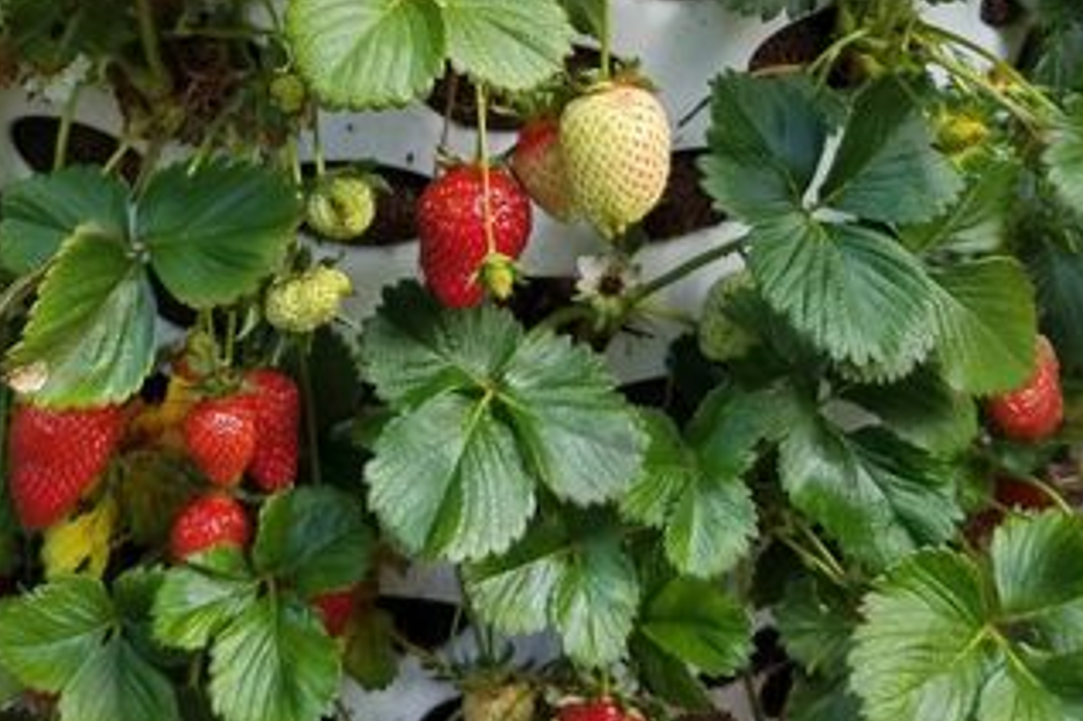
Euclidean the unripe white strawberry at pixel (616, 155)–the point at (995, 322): 108 millimeters
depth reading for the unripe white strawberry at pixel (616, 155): 633 millimeters
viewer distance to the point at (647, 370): 743 millimeters
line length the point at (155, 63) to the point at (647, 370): 168 millimeters
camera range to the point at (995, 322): 663 millimeters
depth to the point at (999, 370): 659 millimeters
